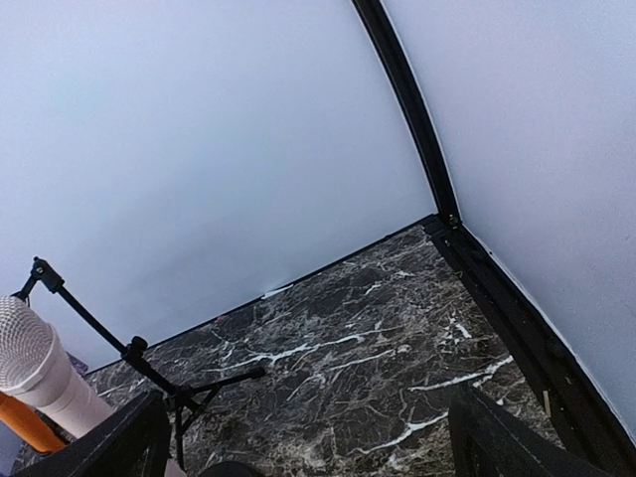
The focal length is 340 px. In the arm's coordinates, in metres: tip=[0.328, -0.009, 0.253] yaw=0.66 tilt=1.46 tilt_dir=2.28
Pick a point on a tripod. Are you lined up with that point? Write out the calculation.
Tripod: pixel (180, 397)
Where the gripper would land if lowered straight down: below the picture
Error right in the picture ≈ -0.288 m
Error up in the picture ≈ 0.173 m
Picture right, in the arm's axes = (cos(yaw), sin(yaw)) = (cos(0.66), sin(0.66)) = (0.790, 0.613)
Picture up, in the arm's axes = (-sin(yaw), cos(yaw)) = (-0.613, 0.790)
Move = error right × picture right + error up × picture up = -0.288 × (0.790, 0.613) + 0.173 × (-0.613, 0.790) = (-0.334, -0.040) m
Goal = tip + move = (0.328, -0.009) + (-0.334, -0.040) = (-0.006, -0.049) m
Length of the move = √((-0.334)² + (-0.040)²) = 0.336 m
Lined up (within 0.02 m)? 0.336 ≥ 0.02, so no
